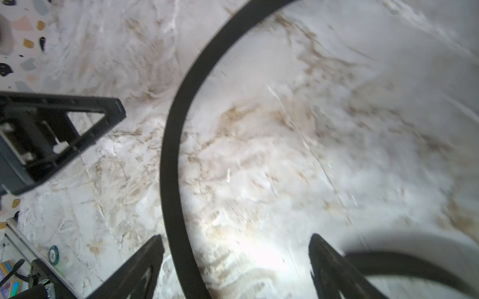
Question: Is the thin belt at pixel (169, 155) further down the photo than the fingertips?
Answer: no

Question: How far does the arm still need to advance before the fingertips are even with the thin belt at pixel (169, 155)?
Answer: 0.156 m

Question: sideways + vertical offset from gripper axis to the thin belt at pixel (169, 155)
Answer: 0.101 m to the left, then 0.032 m down

